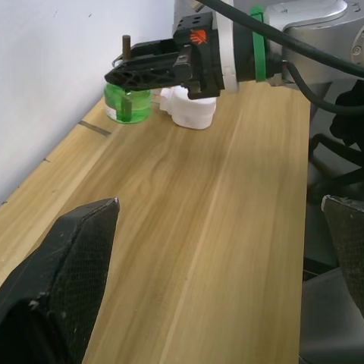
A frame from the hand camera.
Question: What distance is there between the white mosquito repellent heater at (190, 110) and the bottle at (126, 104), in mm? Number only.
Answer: 143

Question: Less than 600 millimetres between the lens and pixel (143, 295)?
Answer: Yep

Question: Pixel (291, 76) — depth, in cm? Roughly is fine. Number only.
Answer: 22

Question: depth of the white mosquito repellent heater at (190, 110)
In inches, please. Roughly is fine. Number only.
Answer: 16

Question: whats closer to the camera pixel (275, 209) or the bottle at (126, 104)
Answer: bottle at (126, 104)

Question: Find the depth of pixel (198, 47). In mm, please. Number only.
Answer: 225

